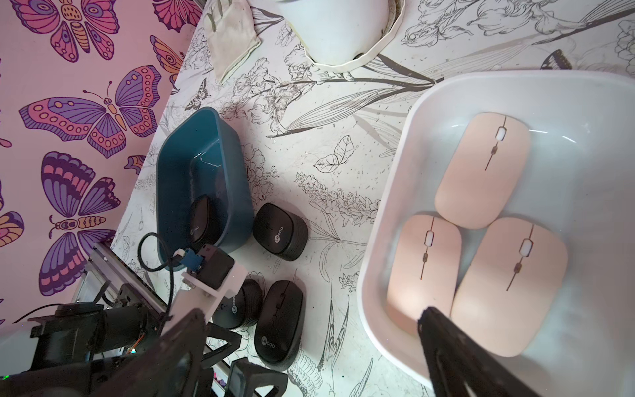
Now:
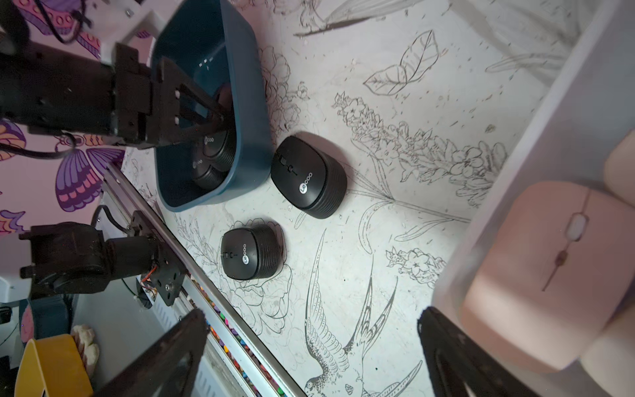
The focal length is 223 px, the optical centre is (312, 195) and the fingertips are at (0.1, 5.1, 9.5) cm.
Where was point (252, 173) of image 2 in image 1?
[239, 233]
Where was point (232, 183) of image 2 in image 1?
[223, 242]
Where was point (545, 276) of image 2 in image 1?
[419, 269]
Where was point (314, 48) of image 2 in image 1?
[280, 145]
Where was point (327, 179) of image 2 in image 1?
[293, 230]
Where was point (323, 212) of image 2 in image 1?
[292, 255]
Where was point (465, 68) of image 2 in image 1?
[368, 155]
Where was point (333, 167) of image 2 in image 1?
[297, 222]
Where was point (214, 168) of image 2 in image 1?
[208, 233]
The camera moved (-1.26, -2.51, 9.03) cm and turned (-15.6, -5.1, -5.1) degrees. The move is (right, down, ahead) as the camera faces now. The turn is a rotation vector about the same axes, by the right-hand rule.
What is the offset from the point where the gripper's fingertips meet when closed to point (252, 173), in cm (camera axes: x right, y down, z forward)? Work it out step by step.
In image 1: (239, 233)
Lens distortion: small
Corrected for the turn = (239, 233) rotated by (15.6, 5.1, 5.1) degrees = (261, 166)
Disparity in x = 261 − 252 = 9 px, too small to triangulate
Depth by eye ≈ 24.1 cm
Right of the camera ≈ -6.4 cm
Down from the camera ≈ -2.2 cm
Offset = (right, down, depth) − fingertips = (-6.4, -2.2, 24.1) − (0.1, 5.1, 9.5) = (-6.5, -7.3, 14.6) cm
Between the fingers? no
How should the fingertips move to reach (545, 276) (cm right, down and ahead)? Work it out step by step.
In image 1: (419, 269)
Lens distortion: small
Corrected for the turn = (419, 269) rotated by (15.6, 5.1, 5.1) degrees = (433, 217)
Disparity in x = 433 − 545 = -112 px
Pixels from centre = 433 − 312 = 121 px
Depth = (focal length × move right − pixels from centre × move ahead) / disparity = (223 × (-1.26) − 121 × 9.03) / (-112) = (-280.98 − 1092.63) / (-112) = -1373.61 / (-112) = 12.3 cm
Right of the camera ≈ 12.9 cm
Down from the camera ≈ 4.1 cm
Offset = (right, down, depth) − fingertips = (12.9, 4.1, 12.3) − (0.1, 5.1, 9.5) = (12.8, -1.0, 2.8) cm
Between the fingers? no
